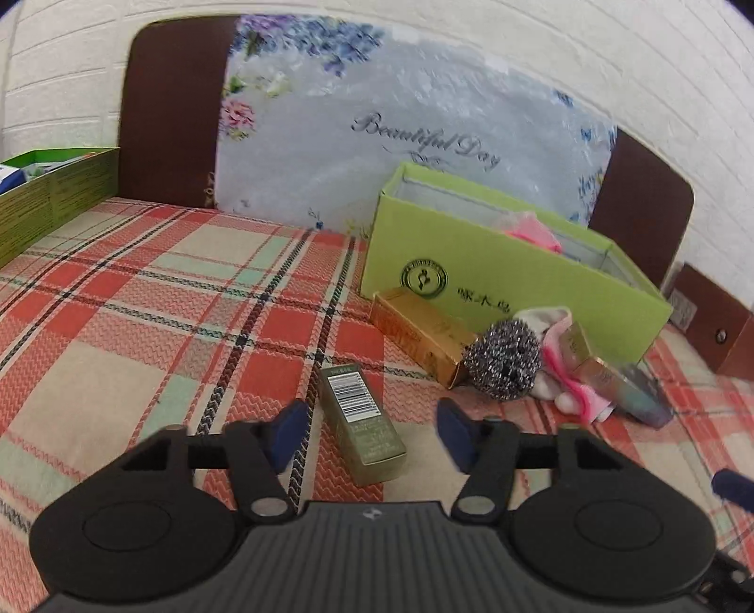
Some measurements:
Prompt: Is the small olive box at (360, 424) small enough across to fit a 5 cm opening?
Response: yes

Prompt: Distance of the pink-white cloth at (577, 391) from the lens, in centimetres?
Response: 20.9

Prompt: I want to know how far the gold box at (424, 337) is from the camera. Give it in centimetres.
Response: 22.4

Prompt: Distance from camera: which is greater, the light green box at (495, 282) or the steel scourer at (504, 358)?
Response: light green box

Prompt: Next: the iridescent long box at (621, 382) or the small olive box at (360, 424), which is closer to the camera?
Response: small olive box

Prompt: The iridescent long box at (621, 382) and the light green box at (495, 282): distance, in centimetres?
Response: 12.5

